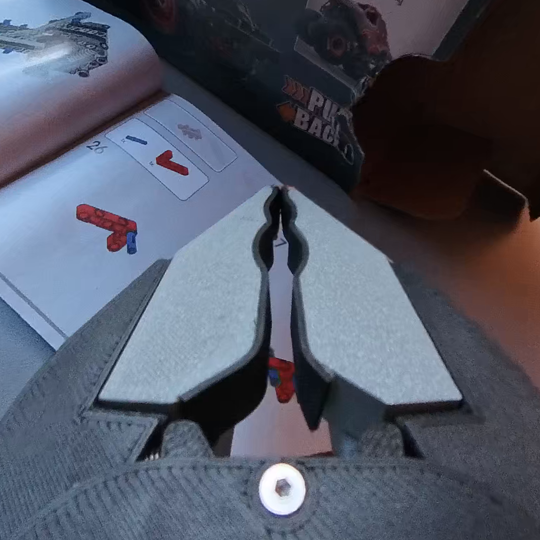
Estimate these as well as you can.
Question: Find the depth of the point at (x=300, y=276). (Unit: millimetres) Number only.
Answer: 92

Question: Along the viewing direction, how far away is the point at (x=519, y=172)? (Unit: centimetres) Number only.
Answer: 22.9

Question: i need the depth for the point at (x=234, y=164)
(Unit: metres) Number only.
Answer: 0.199

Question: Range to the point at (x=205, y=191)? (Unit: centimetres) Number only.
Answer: 18.9

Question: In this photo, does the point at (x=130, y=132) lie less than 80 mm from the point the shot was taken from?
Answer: No

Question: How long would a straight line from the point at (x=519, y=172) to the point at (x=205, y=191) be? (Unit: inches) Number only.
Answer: 7.6

